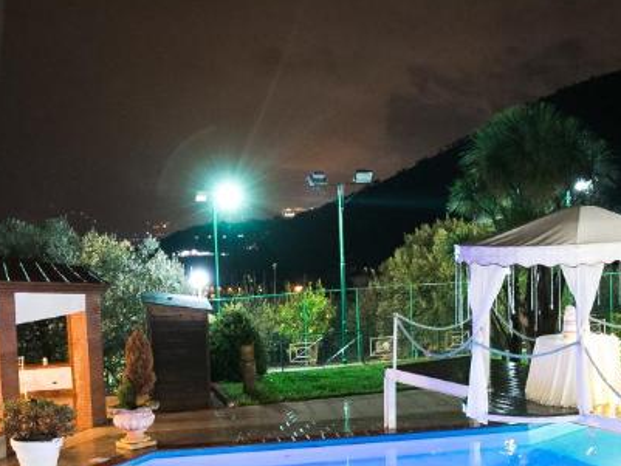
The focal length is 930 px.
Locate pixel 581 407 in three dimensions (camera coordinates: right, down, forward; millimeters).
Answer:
(3845, 2483, 12761)

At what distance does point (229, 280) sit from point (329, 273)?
484 inches

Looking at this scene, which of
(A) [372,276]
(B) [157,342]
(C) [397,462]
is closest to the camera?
(C) [397,462]

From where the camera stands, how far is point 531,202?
75.5ft

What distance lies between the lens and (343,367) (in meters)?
20.4

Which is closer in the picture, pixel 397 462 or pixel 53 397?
pixel 397 462

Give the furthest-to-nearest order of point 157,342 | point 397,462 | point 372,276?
point 372,276 → point 157,342 → point 397,462

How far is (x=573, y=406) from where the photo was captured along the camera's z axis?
43.4ft

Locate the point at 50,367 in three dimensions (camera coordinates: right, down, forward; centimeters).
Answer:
(-514, 272, 1871)

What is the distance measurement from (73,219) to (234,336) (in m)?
14.2

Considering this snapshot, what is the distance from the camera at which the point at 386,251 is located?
7122 cm

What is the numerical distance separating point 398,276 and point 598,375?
1468 cm

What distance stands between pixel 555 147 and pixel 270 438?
11909 mm

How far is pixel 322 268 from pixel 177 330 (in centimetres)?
5350

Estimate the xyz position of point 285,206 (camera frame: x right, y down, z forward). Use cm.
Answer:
(-64, -67, 2569)

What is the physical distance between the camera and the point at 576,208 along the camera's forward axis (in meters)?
13.8

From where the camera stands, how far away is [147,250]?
26.6 meters

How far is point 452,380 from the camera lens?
631 inches

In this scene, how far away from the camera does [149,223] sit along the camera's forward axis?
28.6 m

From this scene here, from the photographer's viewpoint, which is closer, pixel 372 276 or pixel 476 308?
pixel 476 308

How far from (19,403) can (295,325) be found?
32.3ft

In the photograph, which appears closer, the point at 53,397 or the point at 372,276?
the point at 53,397

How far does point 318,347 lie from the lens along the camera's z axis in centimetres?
2203
